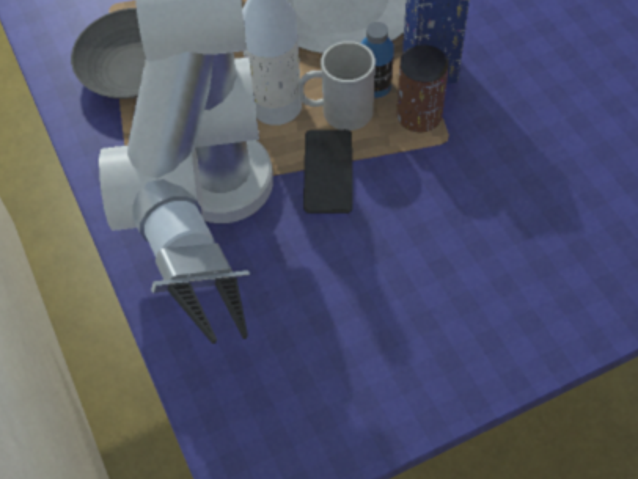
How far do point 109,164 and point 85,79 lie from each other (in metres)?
0.325

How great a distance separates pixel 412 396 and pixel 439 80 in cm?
42.2

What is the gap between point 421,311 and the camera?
1288 millimetres

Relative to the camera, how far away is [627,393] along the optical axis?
202.1 centimetres

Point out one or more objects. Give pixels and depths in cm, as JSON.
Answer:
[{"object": "mug", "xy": [344, 96], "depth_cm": 136.8}, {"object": "bottle", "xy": [381, 57], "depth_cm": 138.9}, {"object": "phone", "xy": [327, 171], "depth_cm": 138.9}]

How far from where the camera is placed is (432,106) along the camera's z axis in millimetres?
1376

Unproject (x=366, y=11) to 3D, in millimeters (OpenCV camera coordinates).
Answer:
(76, -359, 1547)

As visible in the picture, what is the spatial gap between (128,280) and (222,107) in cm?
28.8

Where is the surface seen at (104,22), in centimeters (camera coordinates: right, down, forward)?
(-33.4, -33.8, 151.4)

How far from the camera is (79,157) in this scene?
4.682ft

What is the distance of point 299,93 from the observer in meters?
1.398

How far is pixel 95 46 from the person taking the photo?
1.509 metres

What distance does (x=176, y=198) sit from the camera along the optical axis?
117.4cm

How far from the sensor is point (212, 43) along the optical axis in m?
1.086

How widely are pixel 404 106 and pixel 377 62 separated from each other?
0.073 m
